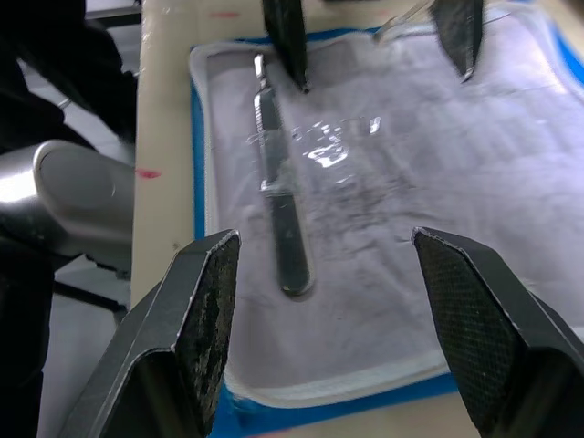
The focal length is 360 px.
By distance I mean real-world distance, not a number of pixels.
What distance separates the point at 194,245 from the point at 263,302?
0.120ft

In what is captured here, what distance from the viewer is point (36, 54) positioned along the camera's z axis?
0.787 meters

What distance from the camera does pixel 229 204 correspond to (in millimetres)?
133

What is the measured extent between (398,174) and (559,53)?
120mm

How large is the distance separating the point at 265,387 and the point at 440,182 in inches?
3.75

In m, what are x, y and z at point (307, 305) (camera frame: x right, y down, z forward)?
(0.004, 0.027, 0.110)

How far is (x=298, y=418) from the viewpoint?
9.7 centimetres

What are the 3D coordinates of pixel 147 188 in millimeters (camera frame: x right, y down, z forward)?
(-55, -10, 136)

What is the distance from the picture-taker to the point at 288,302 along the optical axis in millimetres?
112

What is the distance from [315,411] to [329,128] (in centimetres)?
10.5

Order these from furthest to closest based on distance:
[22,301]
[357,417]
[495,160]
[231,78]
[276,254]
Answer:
[22,301] > [231,78] > [495,160] > [276,254] > [357,417]

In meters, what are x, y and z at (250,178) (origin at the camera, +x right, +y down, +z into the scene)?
(-0.016, -0.014, 0.139)

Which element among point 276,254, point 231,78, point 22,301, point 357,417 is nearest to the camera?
point 357,417

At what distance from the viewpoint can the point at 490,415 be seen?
6.3cm

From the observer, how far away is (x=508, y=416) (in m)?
0.060

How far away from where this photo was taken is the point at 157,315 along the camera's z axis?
6.1 cm

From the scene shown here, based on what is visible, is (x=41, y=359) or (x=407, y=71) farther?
(x=41, y=359)

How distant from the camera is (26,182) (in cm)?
24.2

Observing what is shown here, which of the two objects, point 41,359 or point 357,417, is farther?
point 41,359

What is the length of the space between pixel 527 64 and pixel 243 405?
0.644 feet

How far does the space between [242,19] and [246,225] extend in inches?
5.36

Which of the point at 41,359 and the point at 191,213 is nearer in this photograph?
the point at 191,213

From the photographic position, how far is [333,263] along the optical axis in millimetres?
117
